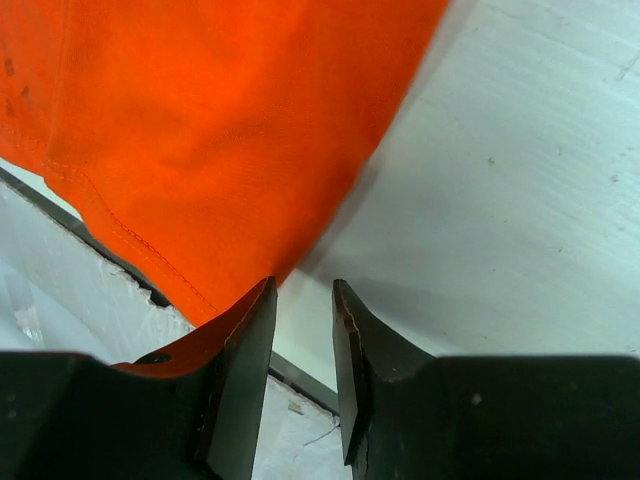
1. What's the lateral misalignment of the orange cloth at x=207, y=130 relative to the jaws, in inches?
Left: 1.3 inches
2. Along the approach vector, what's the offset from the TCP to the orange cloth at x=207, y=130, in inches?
About 1.4 inches
